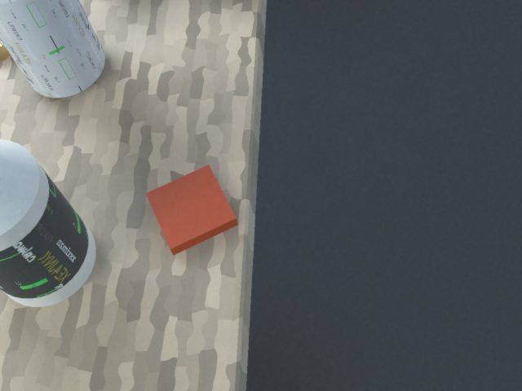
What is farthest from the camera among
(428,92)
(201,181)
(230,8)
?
(428,92)

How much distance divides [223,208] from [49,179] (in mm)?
112

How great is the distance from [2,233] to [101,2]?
27.1 centimetres

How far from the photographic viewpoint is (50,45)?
49.1cm

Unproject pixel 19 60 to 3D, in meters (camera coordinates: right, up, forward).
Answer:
(-0.168, 0.094, 0.507)

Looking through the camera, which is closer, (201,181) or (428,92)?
(201,181)

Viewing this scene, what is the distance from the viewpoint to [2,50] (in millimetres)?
564

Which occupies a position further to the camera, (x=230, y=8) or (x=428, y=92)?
(x=428, y=92)

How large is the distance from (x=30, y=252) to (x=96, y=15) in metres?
0.249

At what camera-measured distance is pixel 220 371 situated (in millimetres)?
426

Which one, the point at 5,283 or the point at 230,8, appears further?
the point at 230,8

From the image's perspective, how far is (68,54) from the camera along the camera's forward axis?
0.506m

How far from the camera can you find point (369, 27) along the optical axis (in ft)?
5.171

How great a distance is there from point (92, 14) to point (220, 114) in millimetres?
153

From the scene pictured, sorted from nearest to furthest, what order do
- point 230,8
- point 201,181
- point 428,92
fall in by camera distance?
point 201,181, point 230,8, point 428,92

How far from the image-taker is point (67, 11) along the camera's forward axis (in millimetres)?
485

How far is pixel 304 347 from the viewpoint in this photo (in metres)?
1.250

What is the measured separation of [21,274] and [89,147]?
5.07 inches

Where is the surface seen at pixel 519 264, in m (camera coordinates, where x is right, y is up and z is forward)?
(0.453, -0.121, 1.270)

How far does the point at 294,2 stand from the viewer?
1641mm

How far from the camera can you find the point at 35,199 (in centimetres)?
39.1

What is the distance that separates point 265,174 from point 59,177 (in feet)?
3.060

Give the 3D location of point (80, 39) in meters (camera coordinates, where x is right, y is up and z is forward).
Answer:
(-0.126, 0.109, 0.507)
